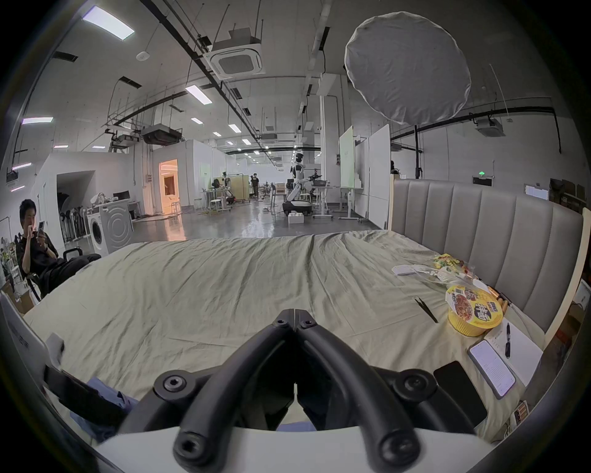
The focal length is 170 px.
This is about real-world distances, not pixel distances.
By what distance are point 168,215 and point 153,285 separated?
6476mm

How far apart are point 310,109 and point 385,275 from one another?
7373 millimetres

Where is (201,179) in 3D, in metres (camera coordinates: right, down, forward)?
(-3.939, -2.387, 6.342)

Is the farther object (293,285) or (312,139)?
(312,139)

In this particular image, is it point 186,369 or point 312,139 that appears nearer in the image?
point 186,369

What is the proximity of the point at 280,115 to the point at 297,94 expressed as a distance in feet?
5.089

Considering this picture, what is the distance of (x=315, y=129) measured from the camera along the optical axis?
6.346m

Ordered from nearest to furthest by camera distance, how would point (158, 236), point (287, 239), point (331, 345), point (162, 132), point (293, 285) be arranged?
point (331, 345) < point (293, 285) < point (287, 239) < point (158, 236) < point (162, 132)

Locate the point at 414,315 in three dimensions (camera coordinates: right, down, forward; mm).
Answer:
(304, 201, 351)

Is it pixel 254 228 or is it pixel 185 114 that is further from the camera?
pixel 185 114

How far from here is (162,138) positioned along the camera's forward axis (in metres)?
4.701

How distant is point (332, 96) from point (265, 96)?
2624 millimetres

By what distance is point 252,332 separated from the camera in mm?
343

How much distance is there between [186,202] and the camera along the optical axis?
611.4cm

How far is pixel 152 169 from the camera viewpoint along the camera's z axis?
5.469 m

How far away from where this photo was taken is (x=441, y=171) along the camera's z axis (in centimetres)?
525.3

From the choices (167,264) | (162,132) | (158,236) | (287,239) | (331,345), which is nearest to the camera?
(331,345)

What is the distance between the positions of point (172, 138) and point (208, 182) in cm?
255.2

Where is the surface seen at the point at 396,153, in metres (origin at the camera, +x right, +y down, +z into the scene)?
(5.338, -4.405, 7.621)

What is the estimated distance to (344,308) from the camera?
16.45 inches

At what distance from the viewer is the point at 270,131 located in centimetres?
702.7

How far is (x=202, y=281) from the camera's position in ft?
1.749

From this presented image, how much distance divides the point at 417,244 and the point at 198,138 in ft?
28.254
